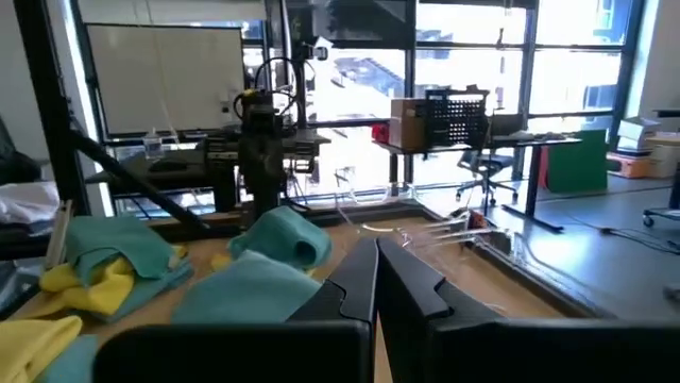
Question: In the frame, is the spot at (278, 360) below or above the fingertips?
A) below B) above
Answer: A) below

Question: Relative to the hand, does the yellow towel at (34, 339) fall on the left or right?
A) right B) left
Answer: B) left

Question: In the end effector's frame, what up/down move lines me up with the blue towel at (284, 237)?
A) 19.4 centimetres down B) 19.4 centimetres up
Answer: A) 19.4 centimetres down

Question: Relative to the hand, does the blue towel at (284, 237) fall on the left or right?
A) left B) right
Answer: A) left

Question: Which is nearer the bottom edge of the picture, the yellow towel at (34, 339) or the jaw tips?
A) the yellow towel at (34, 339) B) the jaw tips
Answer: A) the yellow towel at (34, 339)

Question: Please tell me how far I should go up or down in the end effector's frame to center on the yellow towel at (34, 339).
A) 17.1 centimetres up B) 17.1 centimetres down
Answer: B) 17.1 centimetres down

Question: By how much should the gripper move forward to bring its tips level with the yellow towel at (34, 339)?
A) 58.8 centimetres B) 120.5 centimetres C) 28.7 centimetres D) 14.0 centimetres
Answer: D) 14.0 centimetres

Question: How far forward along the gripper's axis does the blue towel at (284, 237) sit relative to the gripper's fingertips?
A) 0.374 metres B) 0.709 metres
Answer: A) 0.374 metres

